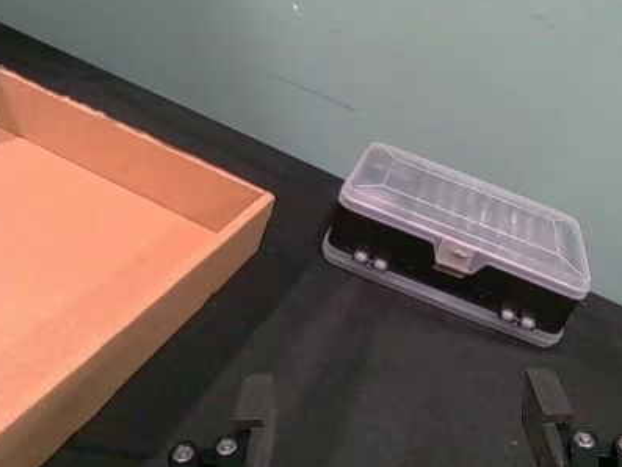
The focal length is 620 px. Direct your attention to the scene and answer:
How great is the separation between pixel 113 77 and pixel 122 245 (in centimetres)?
21.9

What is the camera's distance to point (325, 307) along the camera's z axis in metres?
0.346

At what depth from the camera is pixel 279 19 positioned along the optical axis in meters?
0.723

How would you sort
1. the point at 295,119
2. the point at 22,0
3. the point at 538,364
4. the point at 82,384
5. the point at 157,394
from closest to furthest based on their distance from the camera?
the point at 82,384
the point at 157,394
the point at 538,364
the point at 295,119
the point at 22,0

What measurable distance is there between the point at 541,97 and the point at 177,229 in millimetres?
451

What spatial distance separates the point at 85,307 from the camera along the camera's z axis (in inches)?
11.63

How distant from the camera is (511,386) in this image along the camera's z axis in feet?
1.100

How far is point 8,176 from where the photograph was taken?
0.359 meters

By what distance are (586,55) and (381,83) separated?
0.226m

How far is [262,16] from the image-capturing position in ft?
2.393

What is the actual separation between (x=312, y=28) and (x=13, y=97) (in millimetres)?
407

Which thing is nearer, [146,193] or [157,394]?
[157,394]

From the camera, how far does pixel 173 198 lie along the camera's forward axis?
37.3 centimetres

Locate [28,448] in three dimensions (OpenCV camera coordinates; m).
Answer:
(-0.092, 0.070, 0.213)

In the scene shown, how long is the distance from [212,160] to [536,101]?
1.259ft

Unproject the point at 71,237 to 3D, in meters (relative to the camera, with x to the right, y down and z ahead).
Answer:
(-0.125, 0.001, 0.332)

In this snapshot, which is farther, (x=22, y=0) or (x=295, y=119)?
(x=22, y=0)

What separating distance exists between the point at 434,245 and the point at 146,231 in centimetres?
16.4

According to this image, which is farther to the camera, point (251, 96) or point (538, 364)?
point (251, 96)

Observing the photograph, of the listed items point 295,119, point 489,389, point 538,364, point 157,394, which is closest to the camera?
point 157,394

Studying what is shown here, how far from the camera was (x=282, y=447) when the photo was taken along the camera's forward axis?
0.265 metres

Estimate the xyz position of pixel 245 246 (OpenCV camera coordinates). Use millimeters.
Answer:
(-35, 7, 342)

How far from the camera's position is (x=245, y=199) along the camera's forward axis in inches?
14.07
